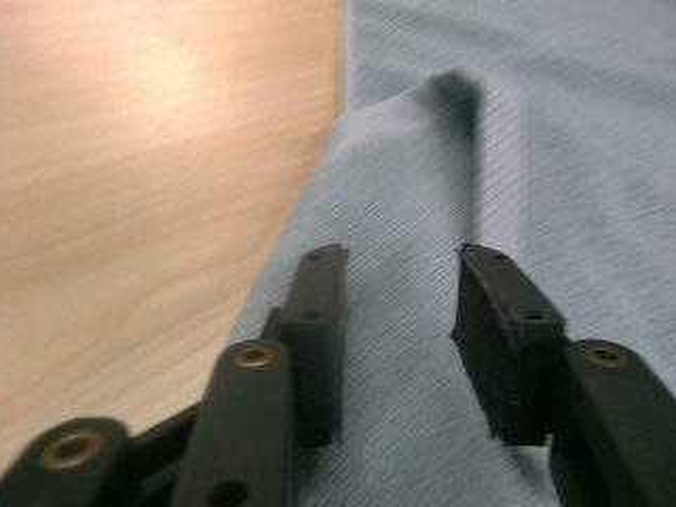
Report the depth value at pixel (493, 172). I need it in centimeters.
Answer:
17.7
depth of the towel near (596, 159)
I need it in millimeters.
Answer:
219
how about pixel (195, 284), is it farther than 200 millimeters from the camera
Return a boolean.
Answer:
False
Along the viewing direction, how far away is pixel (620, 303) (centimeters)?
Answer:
17.9
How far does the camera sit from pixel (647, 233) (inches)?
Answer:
7.9
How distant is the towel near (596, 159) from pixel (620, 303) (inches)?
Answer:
3.1
